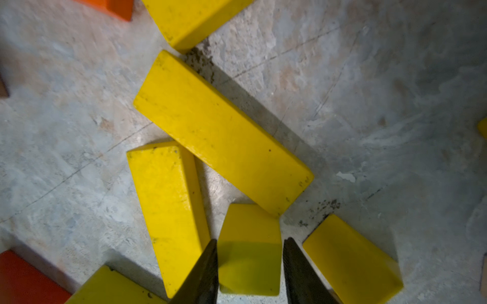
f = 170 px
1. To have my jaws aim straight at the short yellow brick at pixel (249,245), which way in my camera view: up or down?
up
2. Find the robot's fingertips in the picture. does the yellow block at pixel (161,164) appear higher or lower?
higher
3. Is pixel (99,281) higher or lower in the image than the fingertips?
lower
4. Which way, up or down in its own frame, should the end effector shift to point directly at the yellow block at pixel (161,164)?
up
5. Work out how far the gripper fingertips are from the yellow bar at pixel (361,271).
~6.0 centimeters
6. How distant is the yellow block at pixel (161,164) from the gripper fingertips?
~6.3 centimeters
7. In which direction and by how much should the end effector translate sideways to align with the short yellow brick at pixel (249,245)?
right 0.1 centimeters
